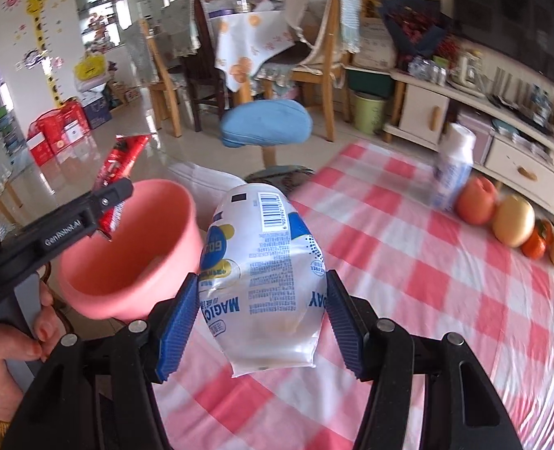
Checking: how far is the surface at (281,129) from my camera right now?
66.6 centimeters

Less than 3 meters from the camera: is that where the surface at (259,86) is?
yes

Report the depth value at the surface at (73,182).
139.3 centimeters

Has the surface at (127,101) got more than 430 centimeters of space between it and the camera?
no

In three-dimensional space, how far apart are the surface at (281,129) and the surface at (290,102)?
9.2 centimeters

